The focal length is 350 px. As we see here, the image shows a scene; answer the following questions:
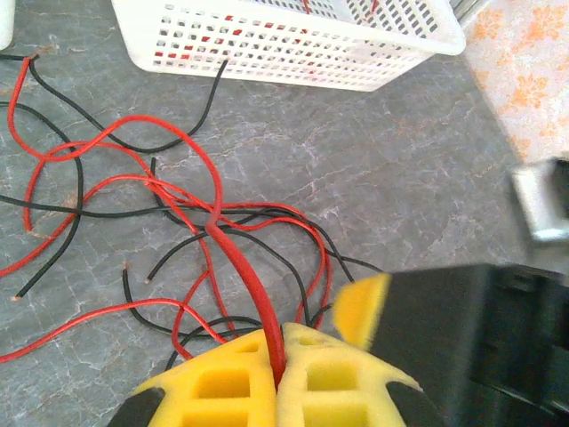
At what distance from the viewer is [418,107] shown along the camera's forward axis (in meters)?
0.458

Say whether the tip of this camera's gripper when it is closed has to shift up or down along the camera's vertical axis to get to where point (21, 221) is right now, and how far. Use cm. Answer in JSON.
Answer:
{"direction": "up", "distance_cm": 3.0}

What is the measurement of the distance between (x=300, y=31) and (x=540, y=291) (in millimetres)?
239

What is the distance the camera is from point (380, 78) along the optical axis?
1.258 feet

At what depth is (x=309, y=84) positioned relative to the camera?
0.372 meters

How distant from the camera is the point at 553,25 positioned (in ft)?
1.666

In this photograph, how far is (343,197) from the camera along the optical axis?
13.44 inches

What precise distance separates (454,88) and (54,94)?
51.0 cm

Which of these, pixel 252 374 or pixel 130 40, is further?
pixel 130 40

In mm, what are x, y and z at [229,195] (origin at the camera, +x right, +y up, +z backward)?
(-42, 16, -293)

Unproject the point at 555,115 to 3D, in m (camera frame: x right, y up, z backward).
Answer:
(0.408, 0.147, -0.514)

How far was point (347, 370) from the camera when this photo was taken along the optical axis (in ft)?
0.232

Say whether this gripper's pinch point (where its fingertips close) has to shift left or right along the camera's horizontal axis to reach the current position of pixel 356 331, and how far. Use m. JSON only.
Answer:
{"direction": "right", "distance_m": 0.030}

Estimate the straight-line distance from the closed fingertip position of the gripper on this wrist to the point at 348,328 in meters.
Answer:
0.065

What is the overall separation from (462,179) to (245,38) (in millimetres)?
313

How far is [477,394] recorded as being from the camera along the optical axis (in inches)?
4.52

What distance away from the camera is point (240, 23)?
0.254 m

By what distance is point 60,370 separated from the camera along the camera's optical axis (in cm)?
20.1

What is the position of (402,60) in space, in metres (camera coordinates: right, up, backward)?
(0.120, 0.151, -0.341)

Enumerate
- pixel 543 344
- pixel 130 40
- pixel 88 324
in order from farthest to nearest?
pixel 130 40, pixel 88 324, pixel 543 344

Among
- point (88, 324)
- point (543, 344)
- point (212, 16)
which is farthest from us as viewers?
point (212, 16)

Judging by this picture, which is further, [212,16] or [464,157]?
[464,157]

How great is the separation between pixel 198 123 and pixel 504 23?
22.09 inches

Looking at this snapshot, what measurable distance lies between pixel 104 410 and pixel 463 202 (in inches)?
15.94

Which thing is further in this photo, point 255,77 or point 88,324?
point 255,77

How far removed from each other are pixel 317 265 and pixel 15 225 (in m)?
0.219

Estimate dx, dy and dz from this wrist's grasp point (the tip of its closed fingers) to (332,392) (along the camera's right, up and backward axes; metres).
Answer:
(0.008, 0.004, 0.034)
